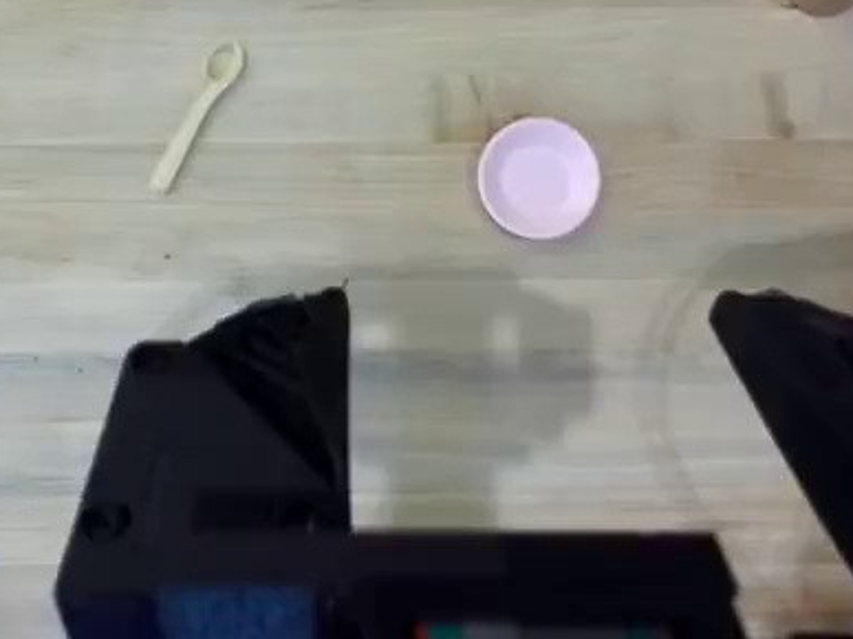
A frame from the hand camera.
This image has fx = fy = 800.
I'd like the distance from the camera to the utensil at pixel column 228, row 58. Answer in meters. Looks like 0.54 meters.
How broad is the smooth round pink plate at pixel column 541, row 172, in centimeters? Around 8 centimeters across.
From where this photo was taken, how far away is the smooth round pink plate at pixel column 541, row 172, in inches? Somewhere near 21 inches.
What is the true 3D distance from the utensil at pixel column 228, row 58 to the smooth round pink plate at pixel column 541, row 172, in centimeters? Around 22 centimeters, point to point.
